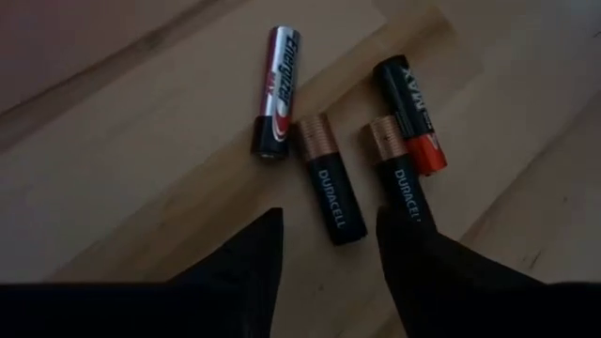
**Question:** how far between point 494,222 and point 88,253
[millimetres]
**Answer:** about 157 mm

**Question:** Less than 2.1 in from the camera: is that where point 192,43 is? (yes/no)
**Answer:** no

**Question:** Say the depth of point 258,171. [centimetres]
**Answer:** about 11.4 cm

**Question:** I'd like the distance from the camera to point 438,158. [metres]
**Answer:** about 0.117 m

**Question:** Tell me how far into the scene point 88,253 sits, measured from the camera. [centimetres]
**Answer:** about 9.8 cm

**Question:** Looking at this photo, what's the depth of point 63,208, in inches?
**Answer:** about 3.9 in

